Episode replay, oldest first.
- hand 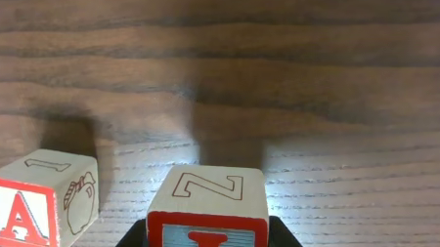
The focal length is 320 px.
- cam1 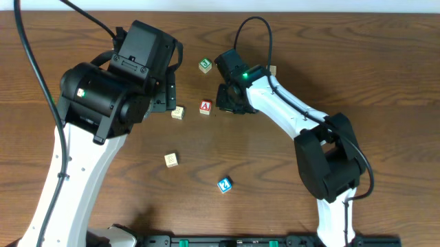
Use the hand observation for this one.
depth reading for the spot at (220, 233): 7.7 cm.
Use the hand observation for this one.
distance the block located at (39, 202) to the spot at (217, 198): 6.8 cm.
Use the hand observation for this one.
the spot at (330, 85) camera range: 11.4 cm.
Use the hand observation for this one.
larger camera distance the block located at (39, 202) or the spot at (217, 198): The block located at (39, 202).
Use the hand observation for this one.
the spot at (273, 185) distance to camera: 12.7 cm.
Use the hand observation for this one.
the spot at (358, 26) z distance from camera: 10.8 cm.
